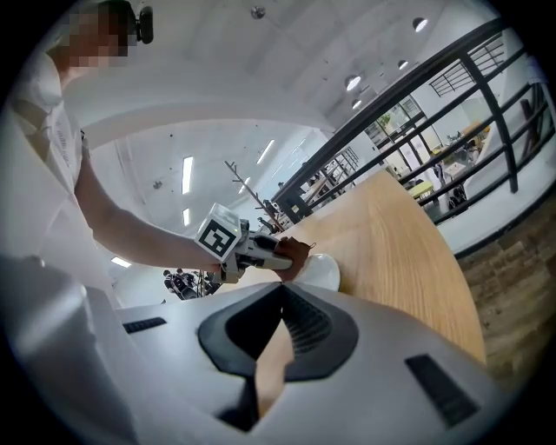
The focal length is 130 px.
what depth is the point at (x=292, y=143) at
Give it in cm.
Approx. 471.4 centimeters
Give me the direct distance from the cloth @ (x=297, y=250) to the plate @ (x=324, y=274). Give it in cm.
Approx. 7.3 centimeters
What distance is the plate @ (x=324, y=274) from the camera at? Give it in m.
Approx. 0.240 meters
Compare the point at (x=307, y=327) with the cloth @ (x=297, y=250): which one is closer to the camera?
The point at (x=307, y=327)
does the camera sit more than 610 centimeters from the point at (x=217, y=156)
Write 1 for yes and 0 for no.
0
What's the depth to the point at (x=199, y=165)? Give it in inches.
Approx. 127.5 inches
